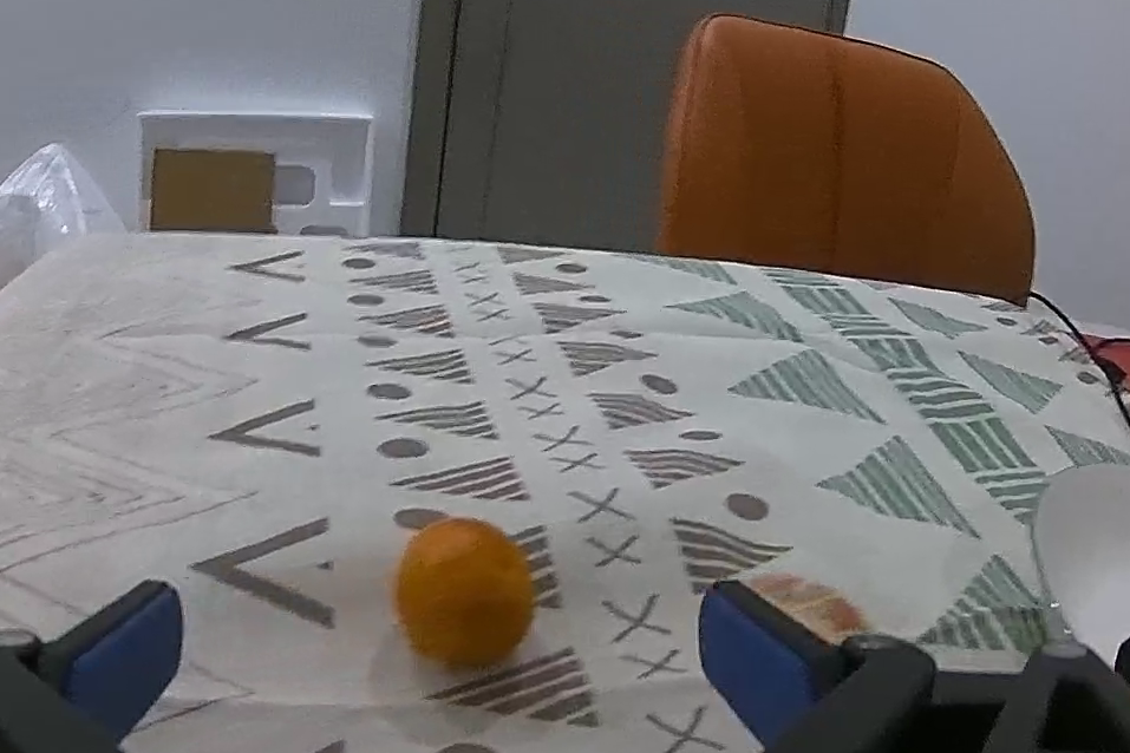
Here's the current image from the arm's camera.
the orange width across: 1.5 in
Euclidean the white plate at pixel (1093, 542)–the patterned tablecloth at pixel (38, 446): 16.6 in
